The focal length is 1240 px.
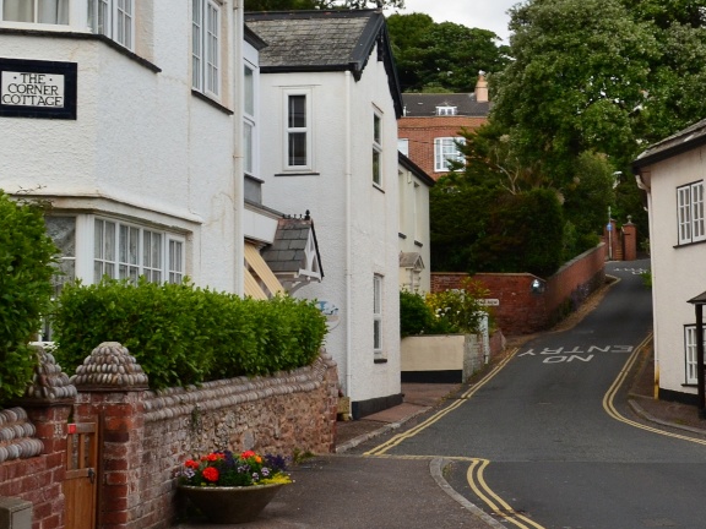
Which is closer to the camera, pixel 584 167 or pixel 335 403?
pixel 335 403

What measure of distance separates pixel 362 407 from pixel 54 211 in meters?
13.7

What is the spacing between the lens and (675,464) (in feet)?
56.8

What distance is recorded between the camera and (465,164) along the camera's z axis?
53847 millimetres

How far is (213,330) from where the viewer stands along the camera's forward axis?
494 inches

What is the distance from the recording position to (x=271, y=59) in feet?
84.3

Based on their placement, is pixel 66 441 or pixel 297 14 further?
pixel 297 14

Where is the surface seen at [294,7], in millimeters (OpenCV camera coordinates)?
(-1970, -8679, 41751)

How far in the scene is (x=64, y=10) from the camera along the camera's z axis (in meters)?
13.2

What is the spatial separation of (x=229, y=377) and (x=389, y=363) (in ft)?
48.6

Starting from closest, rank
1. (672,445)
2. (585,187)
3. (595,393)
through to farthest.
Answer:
(672,445)
(595,393)
(585,187)

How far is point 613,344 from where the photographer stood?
41.5 meters

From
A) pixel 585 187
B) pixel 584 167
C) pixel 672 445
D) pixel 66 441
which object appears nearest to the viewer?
pixel 66 441

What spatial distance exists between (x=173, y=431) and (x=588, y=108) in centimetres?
2701

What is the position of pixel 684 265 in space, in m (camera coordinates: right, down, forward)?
(7.53, 0.02, 27.95)

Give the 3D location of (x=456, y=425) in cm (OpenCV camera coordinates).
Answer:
(202, 312, 2423)

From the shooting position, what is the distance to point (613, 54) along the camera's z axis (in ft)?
118

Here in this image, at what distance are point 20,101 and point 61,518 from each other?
556cm

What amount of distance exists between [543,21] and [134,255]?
85.2 feet

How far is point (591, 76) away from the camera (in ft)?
120

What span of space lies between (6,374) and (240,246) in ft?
31.7

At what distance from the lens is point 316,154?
25383 millimetres

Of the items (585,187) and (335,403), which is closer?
(335,403)
